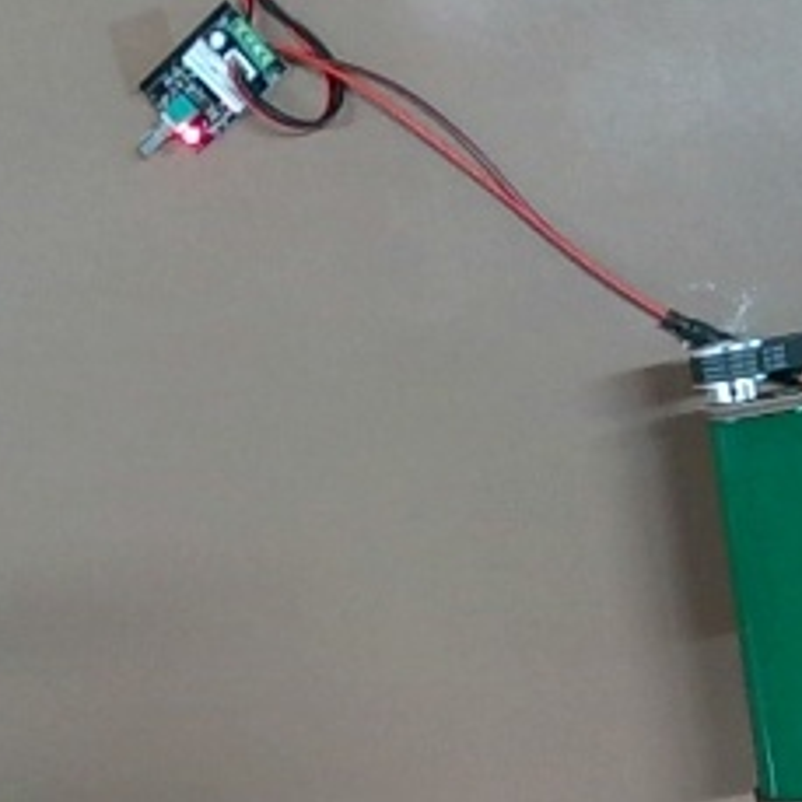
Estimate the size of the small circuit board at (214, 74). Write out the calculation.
True span ≈ 6.6 cm
Endpoints: (140, 150), (258, 31)
Span in the image = sqrt((258 - 140)^2 + (150 - 31)^2) = 168 px
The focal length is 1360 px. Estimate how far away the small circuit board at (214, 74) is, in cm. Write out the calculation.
Depth = focal length * true span / span in the image = 1360 * 6.6 / 168 = 53.4 cm
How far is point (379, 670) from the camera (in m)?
0.581
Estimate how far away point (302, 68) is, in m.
0.538
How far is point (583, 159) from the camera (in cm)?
54.5
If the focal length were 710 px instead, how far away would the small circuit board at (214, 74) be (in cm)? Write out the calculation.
Depth = focal length * true span / span in the image = 710 * 6.6 / 168 = 27.9 cm
